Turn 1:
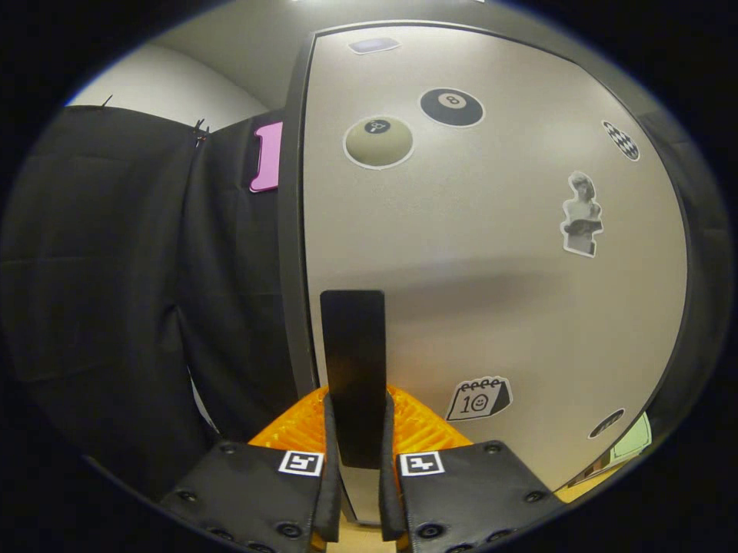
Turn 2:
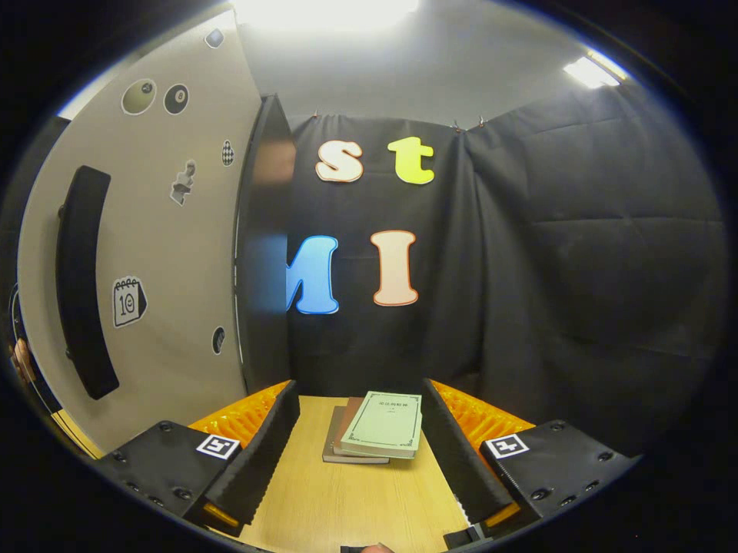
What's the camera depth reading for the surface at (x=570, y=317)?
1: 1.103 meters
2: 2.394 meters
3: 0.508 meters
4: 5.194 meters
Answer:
3
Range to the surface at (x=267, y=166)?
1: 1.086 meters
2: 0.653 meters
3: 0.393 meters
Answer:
3
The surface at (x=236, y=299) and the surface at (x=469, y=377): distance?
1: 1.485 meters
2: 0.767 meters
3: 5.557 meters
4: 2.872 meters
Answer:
2
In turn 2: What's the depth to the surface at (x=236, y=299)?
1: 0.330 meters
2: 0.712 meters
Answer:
1
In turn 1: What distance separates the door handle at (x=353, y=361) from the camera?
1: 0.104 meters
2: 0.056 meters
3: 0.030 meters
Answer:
1
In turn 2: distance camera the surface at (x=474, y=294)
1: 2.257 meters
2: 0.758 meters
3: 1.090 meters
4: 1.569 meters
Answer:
2
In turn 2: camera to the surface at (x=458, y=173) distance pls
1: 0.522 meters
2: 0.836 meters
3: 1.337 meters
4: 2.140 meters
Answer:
2
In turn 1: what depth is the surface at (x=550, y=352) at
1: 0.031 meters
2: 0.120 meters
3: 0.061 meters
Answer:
2
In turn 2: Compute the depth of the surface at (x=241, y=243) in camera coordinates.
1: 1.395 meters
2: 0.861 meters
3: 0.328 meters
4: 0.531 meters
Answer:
3
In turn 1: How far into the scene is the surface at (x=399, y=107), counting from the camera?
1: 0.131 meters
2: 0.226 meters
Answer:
1
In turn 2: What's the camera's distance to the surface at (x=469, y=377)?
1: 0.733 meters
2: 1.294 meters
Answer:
1
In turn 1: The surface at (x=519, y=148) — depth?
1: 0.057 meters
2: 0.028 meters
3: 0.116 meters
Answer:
3
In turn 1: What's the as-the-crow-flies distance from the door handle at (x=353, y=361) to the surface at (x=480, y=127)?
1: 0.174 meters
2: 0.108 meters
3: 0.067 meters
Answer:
1
